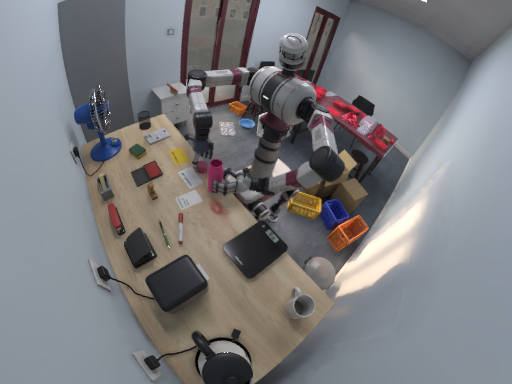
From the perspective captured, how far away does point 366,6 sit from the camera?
257.8 cm

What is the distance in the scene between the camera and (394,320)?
1.417ft

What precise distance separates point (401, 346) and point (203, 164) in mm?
1039

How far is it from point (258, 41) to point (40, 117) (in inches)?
126.46

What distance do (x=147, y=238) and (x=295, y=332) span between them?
25.68 inches

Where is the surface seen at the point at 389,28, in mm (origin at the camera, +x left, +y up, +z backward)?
(-2757, 3377, -2549)

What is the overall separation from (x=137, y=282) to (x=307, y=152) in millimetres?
2618

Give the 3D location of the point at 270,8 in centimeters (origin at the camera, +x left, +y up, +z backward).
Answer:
(-22.1, 279.4, -218.6)

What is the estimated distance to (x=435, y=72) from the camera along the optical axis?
2.33 meters

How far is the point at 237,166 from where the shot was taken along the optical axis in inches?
90.95

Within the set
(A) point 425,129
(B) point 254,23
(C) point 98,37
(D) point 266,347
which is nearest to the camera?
(D) point 266,347

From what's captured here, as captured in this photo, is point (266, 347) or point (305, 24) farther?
point (305, 24)

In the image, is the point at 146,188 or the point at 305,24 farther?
the point at 305,24

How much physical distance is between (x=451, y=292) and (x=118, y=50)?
6.441 ft

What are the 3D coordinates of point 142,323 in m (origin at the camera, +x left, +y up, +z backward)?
(0.382, -0.442, -0.506)

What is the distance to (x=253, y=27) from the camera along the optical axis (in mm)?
2333

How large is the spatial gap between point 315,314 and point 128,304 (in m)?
0.68

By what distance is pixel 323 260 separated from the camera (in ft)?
4.43

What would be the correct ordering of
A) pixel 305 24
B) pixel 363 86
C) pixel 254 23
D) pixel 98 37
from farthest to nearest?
1. pixel 363 86
2. pixel 305 24
3. pixel 254 23
4. pixel 98 37

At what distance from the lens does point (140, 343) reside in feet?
1.28

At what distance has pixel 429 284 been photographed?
1.353 feet

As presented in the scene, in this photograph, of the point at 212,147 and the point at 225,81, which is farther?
the point at 225,81

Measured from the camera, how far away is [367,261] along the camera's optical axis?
124.3 cm
